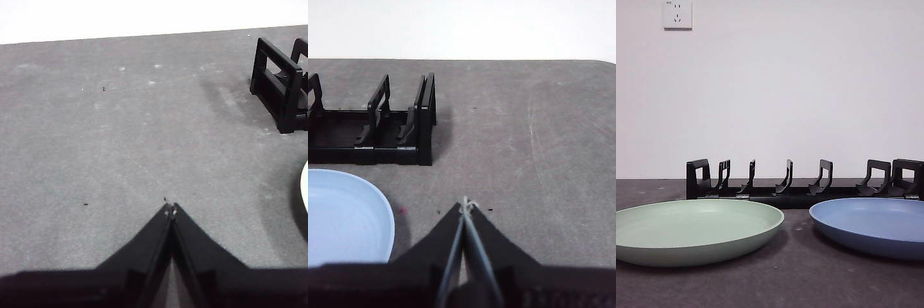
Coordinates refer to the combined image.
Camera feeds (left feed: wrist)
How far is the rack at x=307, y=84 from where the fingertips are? 32.7 centimeters
